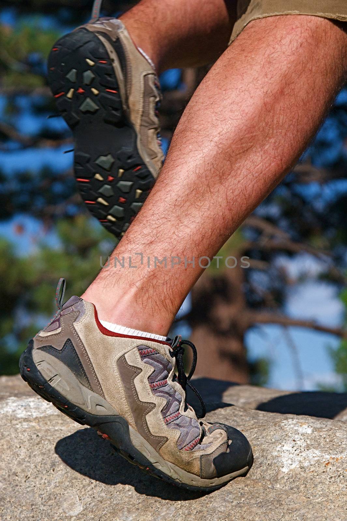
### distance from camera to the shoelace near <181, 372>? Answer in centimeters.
91.8 centimeters

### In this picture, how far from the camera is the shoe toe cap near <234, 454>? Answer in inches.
34.2 inches

